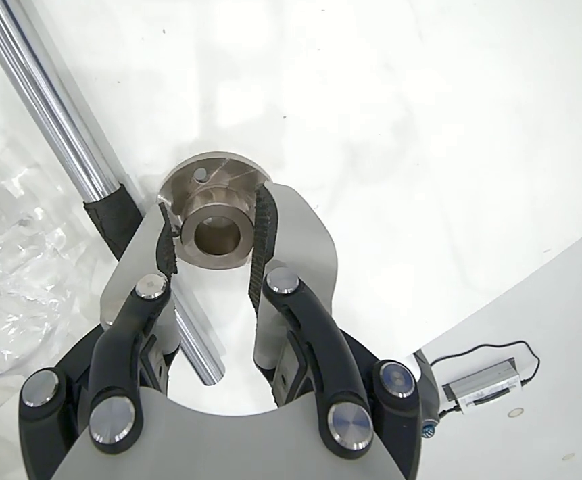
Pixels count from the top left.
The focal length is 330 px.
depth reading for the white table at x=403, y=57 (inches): 5.0
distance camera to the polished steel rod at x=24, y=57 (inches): 3.7
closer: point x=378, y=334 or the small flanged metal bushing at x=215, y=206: small flanged metal bushing at x=215, y=206
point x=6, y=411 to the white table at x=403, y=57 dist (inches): 12.6
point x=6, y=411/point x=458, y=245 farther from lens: point x=6, y=411
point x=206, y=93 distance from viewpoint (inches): 4.8
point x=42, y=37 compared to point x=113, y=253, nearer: point x=42, y=37
